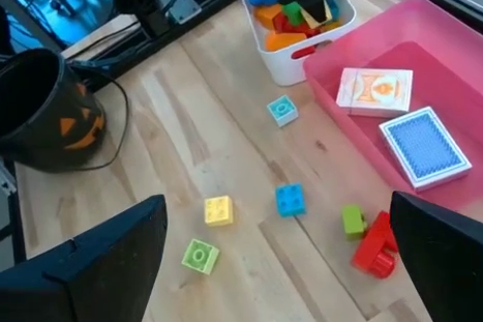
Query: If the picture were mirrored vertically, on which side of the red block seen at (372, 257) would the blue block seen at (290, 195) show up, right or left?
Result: left
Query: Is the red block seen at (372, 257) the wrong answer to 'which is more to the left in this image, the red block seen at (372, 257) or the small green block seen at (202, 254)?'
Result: yes
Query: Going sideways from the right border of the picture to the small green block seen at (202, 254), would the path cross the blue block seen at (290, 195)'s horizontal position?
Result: yes
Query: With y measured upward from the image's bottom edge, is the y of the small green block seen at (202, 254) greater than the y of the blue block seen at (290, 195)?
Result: no
